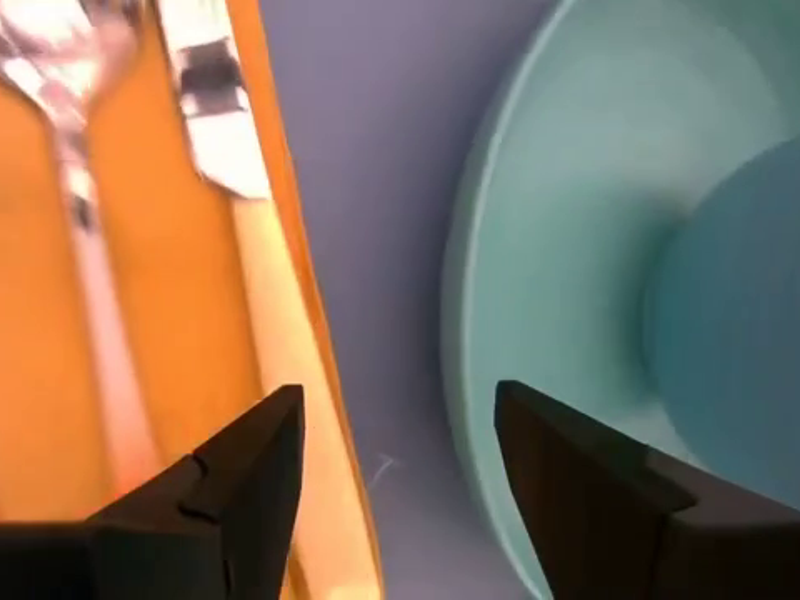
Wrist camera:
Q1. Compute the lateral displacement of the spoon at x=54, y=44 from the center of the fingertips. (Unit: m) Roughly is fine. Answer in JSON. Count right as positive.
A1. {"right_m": -0.08}

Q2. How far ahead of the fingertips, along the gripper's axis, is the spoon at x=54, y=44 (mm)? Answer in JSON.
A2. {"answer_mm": 38}

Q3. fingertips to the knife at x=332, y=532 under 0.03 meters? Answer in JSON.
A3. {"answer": false}

